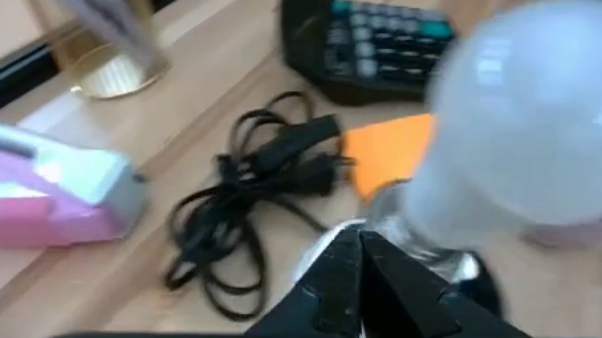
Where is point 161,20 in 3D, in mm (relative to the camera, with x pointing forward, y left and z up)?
(397, 129, 137)

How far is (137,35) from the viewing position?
0.315 m

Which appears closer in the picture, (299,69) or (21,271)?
(21,271)

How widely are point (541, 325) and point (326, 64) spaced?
19.6 centimetres

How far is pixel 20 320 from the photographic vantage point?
20.6 centimetres

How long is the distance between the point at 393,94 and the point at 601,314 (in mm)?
170

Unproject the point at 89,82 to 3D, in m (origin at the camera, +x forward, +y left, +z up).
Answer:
(0.319, 0.157, 0.064)

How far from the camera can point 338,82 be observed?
283mm

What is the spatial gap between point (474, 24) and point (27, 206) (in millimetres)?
356

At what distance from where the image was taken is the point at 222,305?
0.669ft

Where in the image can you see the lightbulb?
[554, 112]

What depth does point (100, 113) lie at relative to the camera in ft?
1.017

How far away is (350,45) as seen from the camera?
0.308 meters

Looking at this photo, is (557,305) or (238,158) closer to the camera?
(557,305)

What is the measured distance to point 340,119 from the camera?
0.963 ft

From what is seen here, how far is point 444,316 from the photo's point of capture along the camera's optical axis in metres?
0.062

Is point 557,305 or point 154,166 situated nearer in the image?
point 557,305

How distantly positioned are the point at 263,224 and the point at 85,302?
0.097 m
